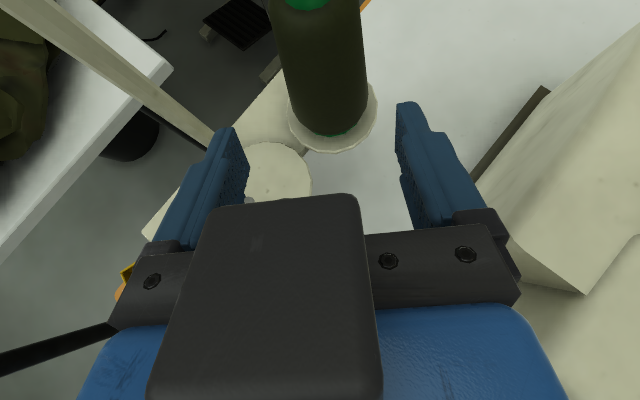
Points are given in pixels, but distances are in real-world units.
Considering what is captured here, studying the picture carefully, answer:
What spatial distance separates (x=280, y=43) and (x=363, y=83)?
0.251 ft

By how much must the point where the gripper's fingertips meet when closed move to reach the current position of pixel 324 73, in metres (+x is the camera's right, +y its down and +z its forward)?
(0.004, -0.047, 0.027)

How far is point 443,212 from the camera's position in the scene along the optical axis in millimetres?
89

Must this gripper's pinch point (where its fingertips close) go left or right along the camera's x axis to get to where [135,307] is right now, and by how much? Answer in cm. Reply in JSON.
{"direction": "left", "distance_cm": 4.4}

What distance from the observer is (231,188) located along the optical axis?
138mm

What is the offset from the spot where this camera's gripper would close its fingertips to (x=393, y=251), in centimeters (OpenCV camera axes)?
(2.0, 4.6, -8.4)

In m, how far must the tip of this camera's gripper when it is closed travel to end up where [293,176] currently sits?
0.125

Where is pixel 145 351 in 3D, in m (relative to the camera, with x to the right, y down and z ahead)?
(-0.037, 0.033, 0.062)

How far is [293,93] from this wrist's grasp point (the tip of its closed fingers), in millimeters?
81

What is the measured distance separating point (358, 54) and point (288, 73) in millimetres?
48

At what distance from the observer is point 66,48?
0.450 ft

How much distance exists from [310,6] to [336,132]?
11.8 centimetres

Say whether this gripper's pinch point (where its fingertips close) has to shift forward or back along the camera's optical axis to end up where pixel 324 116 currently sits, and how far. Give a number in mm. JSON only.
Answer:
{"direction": "forward", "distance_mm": 76}

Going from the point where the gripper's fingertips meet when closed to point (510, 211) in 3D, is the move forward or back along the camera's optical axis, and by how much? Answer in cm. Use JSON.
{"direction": "forward", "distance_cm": 2.9}

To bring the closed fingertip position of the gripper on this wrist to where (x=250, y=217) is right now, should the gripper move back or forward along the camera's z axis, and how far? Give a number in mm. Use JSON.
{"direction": "back", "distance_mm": 99}

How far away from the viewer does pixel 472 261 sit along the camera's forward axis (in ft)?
0.215

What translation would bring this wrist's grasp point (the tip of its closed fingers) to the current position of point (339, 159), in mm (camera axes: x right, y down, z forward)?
(28, -21, 230)

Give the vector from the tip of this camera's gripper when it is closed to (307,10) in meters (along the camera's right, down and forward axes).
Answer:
(-0.005, -0.065, -0.006)

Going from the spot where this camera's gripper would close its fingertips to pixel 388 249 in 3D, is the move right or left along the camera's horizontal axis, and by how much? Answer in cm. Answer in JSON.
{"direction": "right", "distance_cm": 1.9}

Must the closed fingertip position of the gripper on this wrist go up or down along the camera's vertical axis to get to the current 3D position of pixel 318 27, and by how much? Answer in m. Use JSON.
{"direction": "up", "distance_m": 0.058}
